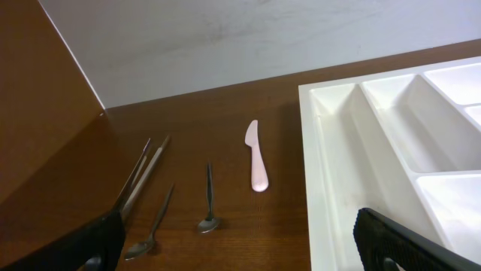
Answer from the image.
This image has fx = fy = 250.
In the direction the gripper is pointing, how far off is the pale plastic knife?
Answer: Around 0.192 meters.
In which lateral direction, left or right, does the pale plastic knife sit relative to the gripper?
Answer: Right.
